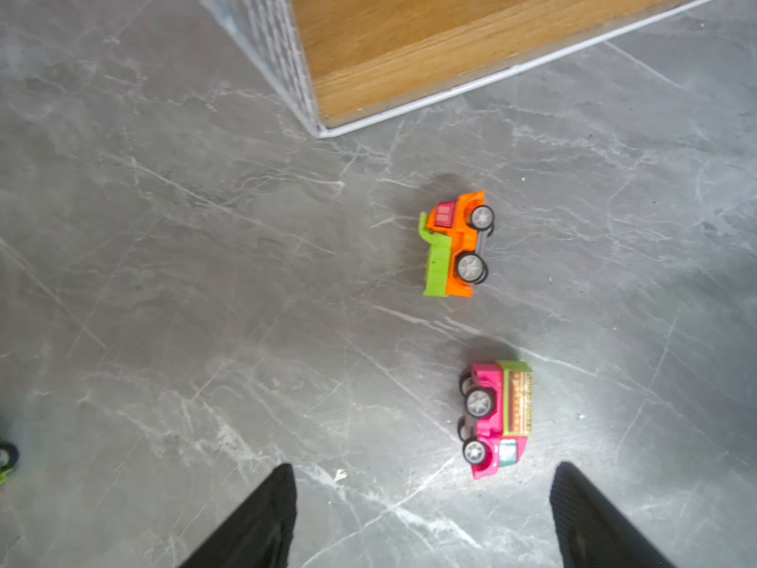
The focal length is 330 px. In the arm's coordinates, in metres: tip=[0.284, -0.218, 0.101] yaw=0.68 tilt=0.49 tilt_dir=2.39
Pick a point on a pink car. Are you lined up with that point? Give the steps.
Pink car: pixel (495, 417)
Spot straight below the gripper: (434, 395)
Offset right in the image: about 0.030 m
Offset up in the image: about -0.003 m
Image right, in the arm's axes = (cos(yaw), sin(yaw)) = (cos(0.68), sin(0.68)) = (0.778, 0.629)
Image up, in the arm's axes = (-sin(yaw), cos(yaw)) = (-0.629, 0.778)
Move = offset right * image right + offset up * image up = 0.030 * (0.778, 0.629) + (-0.003) * (-0.629, 0.778) = (0.025, 0.017) m
New position = tip + move = (0.284, -0.218) + (0.025, 0.017) = (0.309, -0.201) m
Length of the move = sqrt(0.025^2 + 0.017^2) = 0.030 m
Lined up (within 0.02 m)? 0.030 >= 0.02, so no
